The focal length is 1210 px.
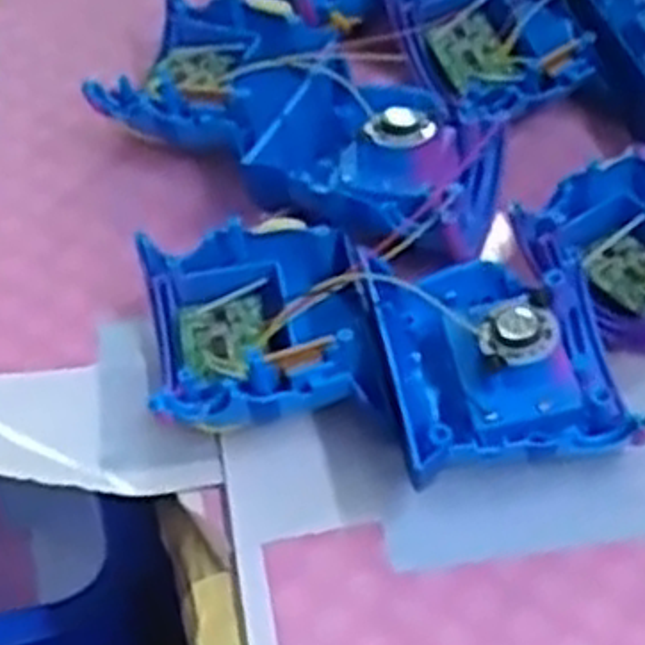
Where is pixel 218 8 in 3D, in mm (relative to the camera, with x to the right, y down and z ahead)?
(-46, -138, 535)

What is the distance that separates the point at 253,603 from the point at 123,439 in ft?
0.290

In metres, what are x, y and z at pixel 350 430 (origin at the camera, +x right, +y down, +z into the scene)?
(0.010, 0.038, 0.419)

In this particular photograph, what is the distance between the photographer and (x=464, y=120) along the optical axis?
1.633 feet

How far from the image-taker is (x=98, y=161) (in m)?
0.526

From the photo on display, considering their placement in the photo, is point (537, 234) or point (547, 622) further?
point (537, 234)

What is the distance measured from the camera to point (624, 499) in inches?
15.90

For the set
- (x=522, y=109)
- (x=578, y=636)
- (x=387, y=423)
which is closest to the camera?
(x=578, y=636)

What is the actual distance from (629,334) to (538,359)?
5.3 centimetres

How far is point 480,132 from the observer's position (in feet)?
1.643

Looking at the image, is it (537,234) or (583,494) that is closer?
(583,494)

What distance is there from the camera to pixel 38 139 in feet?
1.778

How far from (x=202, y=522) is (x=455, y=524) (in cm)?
8.5

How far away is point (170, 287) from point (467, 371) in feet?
0.377

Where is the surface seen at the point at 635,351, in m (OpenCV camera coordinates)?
(0.115, 0.011, 0.440)

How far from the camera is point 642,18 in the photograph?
0.545 meters

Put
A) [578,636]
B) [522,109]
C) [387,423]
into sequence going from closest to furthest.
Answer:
1. [578,636]
2. [387,423]
3. [522,109]

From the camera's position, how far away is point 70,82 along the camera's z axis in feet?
1.851

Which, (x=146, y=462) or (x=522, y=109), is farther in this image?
(x=522, y=109)

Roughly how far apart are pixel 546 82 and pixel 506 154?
1.54 inches

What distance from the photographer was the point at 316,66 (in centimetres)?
50.8

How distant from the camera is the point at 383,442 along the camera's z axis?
1.358 feet

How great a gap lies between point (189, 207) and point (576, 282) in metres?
0.164
